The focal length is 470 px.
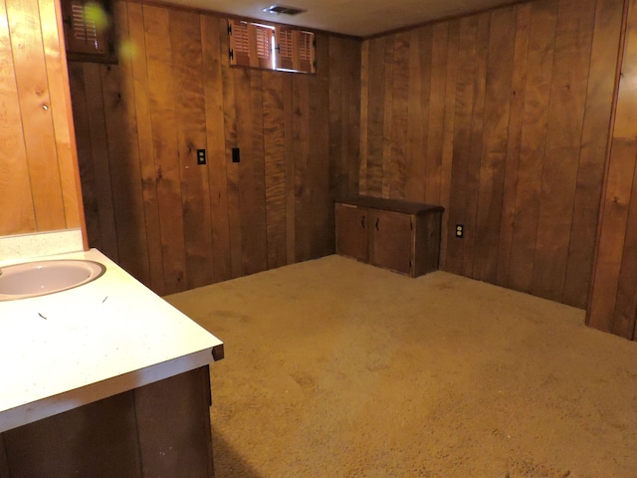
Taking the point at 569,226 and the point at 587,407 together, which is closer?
the point at 587,407

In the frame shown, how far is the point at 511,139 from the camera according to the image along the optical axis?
344 cm

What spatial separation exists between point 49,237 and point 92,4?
192cm

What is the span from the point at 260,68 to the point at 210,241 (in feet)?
4.66

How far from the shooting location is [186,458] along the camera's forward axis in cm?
110

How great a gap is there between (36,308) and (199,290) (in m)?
2.42

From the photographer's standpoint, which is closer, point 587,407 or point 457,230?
point 587,407

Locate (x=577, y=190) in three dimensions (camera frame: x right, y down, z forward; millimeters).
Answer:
(1720, -320, 3135)

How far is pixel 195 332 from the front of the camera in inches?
43.4

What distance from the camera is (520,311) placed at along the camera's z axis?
3.18 meters

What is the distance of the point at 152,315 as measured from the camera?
121 cm

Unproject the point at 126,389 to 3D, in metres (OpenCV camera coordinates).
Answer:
(-0.38, 0.30, 0.94)

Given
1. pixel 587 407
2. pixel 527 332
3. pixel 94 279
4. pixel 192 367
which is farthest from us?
pixel 527 332

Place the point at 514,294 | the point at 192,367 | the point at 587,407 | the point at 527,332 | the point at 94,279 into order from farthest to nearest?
the point at 514,294 → the point at 527,332 → the point at 587,407 → the point at 94,279 → the point at 192,367

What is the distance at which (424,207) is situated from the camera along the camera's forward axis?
394 centimetres

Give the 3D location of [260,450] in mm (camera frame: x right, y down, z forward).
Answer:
(-227, 824, 1841)

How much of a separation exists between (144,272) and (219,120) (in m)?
1.26

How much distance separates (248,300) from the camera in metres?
3.44

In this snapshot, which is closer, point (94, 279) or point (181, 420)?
point (181, 420)

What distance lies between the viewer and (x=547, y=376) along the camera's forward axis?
235 cm

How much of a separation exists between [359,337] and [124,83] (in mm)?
2255

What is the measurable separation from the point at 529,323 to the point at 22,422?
2853 mm

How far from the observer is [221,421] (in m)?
2.02
